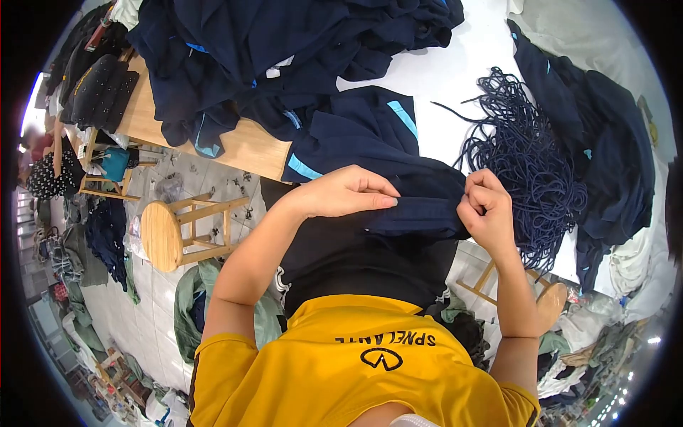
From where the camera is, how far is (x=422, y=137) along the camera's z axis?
16.75 inches

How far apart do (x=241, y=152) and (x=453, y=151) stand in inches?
18.81

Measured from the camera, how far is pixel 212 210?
33.18 inches

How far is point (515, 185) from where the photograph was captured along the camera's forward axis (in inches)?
14.29

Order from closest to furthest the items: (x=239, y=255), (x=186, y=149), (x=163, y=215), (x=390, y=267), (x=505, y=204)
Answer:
(x=505, y=204)
(x=239, y=255)
(x=390, y=267)
(x=186, y=149)
(x=163, y=215)

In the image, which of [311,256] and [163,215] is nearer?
[311,256]

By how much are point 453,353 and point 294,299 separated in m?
0.302

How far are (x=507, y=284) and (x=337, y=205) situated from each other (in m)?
0.266

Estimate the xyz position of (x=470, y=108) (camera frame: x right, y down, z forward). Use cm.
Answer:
(28.8, -24.5, 41.6)

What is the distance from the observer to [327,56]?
341 millimetres

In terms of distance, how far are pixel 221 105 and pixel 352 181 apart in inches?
15.37

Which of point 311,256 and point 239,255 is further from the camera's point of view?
point 311,256

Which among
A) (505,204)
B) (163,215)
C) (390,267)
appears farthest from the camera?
(163,215)

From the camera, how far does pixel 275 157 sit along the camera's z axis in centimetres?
44.6

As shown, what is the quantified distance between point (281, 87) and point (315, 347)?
403mm

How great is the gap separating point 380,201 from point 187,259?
865 mm

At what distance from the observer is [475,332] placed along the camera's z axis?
3.606 ft

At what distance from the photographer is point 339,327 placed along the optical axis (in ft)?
0.766

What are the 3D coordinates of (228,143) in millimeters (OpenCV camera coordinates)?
(-285, -164, 447)

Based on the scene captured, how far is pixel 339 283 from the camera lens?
373 mm

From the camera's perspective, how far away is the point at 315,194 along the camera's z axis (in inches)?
9.89

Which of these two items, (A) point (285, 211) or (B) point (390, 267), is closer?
(A) point (285, 211)

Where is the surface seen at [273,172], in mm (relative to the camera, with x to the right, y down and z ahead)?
(-160, -86, 447)
